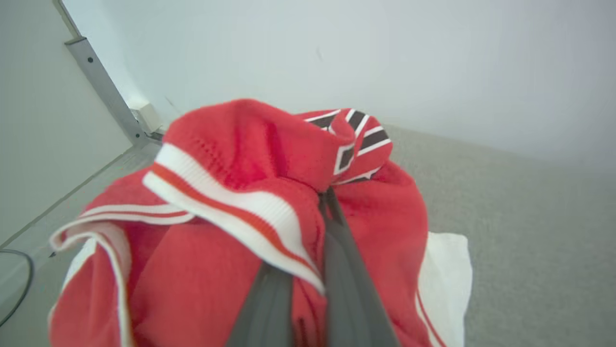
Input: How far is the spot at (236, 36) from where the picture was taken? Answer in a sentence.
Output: From the lens, the spot at (236, 36) is about 44.3 centimeters away.
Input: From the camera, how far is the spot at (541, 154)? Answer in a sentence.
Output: In this image, the depth of the spot at (541, 154) is roughly 37.0 centimeters.
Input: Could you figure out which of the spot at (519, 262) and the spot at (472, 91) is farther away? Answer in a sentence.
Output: Of the pair the spot at (519, 262) and the spot at (472, 91), the one farther out is the spot at (472, 91).
